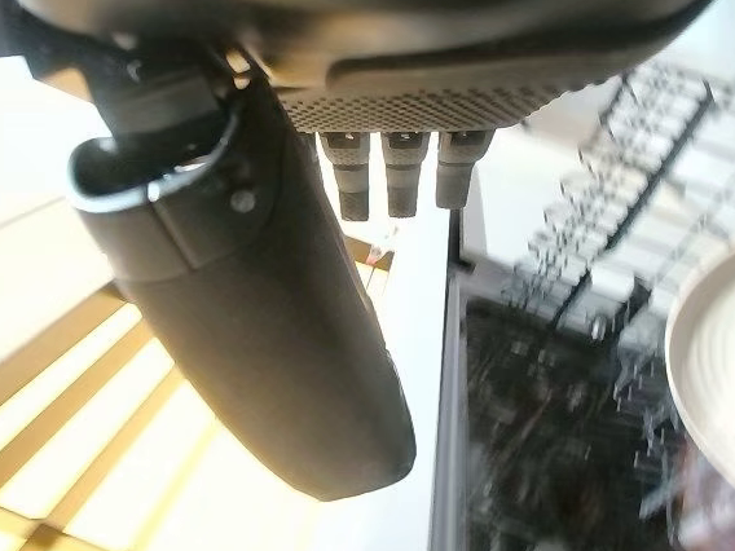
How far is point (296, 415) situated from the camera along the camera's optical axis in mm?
69

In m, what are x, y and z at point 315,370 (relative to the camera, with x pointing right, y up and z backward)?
(-0.009, -0.016, -0.066)

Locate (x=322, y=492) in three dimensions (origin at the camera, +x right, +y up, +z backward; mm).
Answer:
(-10, -48, -85)

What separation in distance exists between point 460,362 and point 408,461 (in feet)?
1.113

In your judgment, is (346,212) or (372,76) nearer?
(372,76)

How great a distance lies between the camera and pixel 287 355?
6.3cm

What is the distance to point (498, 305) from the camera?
1.924ft

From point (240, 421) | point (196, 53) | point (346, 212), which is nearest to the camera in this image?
point (196, 53)

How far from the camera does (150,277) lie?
0.055 meters

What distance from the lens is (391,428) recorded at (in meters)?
0.082

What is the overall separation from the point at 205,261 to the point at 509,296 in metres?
0.617

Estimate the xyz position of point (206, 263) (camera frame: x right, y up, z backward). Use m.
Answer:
(-0.022, 0.002, -0.053)

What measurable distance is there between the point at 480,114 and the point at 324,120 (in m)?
0.030

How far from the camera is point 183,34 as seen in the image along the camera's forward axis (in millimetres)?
46

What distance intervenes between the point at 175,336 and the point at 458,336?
1.391 ft

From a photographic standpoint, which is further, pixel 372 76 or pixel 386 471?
pixel 386 471

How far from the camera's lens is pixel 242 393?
0.066m

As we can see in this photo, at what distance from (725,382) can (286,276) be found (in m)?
0.363

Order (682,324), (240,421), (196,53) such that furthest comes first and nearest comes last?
(682,324) → (240,421) → (196,53)

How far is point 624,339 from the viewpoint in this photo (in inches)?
21.79

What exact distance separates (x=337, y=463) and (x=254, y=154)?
6.1 centimetres

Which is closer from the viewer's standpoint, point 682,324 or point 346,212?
point 346,212

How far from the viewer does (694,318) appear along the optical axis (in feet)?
0.908
